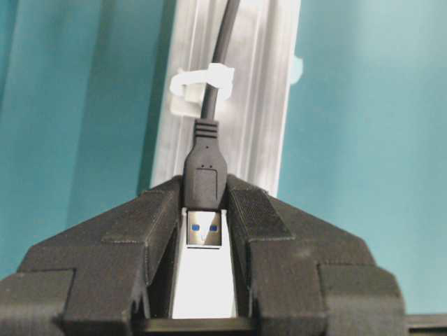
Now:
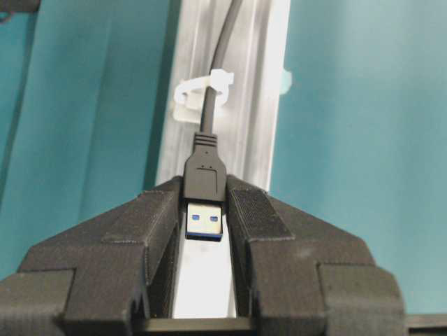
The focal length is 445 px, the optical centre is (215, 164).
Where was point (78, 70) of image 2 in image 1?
[66, 56]
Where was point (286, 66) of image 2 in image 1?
[297, 53]
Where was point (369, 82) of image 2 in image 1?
[387, 71]
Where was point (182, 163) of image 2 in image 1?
[181, 161]
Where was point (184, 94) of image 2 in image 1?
[183, 85]
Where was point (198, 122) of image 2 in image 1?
[197, 116]
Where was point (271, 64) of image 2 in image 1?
[280, 50]
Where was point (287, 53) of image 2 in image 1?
[297, 38]
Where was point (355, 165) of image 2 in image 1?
[370, 163]
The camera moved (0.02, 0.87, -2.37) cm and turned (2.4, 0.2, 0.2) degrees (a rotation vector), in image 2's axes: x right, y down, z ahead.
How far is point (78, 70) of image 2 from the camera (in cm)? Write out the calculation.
In image 1: (66, 56)
Lens distortion: small
Without the rotation = (66, 56) rotated by (-2.4, -0.2, -0.2) degrees = (65, 76)
Disparity in x = 65 − 78 = -13 px
Pixels from centre = 65 − 215 = -150 px
Depth = (focal length × move right − pixels from centre × move ahead) / disparity = (445 × 0.02 − (-150) × (-2.37)) / (-13) = (8.9 − 355.5) / (-13) = -346.6 / (-13) = 26.7 cm
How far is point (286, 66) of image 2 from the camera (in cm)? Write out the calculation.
In image 1: (297, 53)
Lens distortion: small
Without the rotation = (297, 53) rotated by (-2.4, -0.2, -0.2) degrees = (294, 72)
Disparity in x = 294 − 286 = 8 px, too small to triangulate
Depth by eye ≈ 26.9 cm
